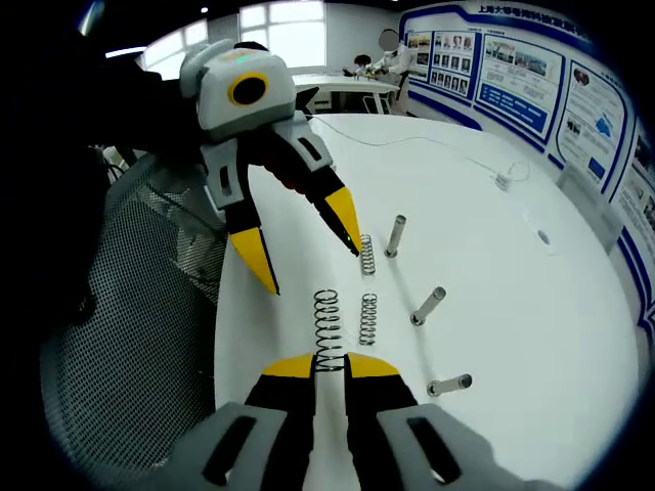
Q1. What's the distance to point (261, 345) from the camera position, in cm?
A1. Roughly 19.0 cm.

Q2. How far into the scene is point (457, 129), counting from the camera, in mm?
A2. Roughly 691 mm.

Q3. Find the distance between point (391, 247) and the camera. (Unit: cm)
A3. Roughly 24.9 cm.

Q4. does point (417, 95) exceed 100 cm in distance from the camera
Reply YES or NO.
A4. YES.

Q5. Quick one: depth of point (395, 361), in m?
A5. Roughly 0.180 m.

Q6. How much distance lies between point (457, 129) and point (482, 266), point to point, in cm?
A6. Roughly 77.0 cm.

